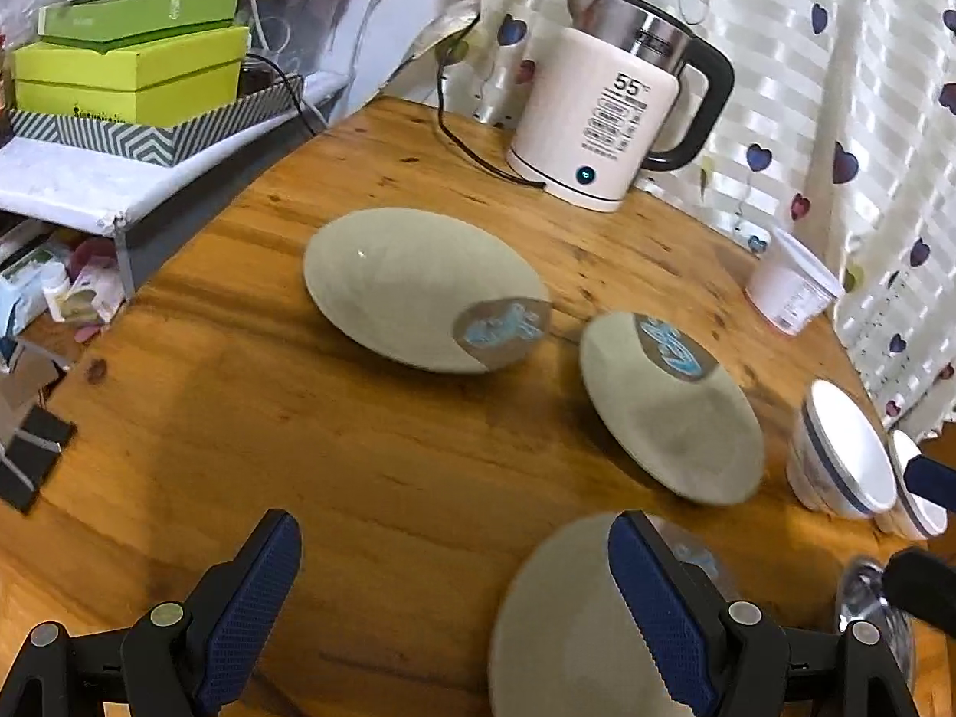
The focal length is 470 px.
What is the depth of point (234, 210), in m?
0.292
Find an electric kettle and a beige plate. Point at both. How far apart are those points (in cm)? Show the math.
Electric kettle: pixel (604, 94), depth ≈ 36.8 cm
Beige plate: pixel (421, 287), depth ≈ 27.7 cm
Gap in the image plane ≈ 27.7 cm
Depth gap = 36.8 − 27.7 = 9.1 cm
Distance = √(gap in the image plane² + depth gap²) = √(27.7² + 9.1²) = 29.2 cm
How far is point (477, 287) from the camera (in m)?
0.290
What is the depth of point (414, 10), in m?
0.509
